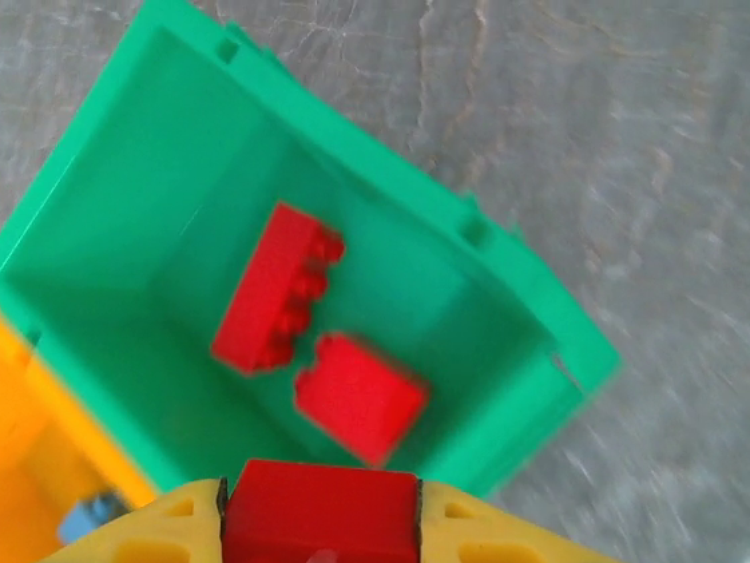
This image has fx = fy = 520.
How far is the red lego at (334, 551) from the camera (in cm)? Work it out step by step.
Physical size: about 2.6 cm
Edges: (222, 551), (419, 551)
Size in pixels = 419 - 222 = 197 px
Distance from the camera = focal length * physical size / size in pixels = 520 * 2.6 / 197 = 6.9 cm
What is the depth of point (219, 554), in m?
0.07
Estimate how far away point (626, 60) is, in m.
0.19
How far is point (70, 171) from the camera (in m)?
0.17
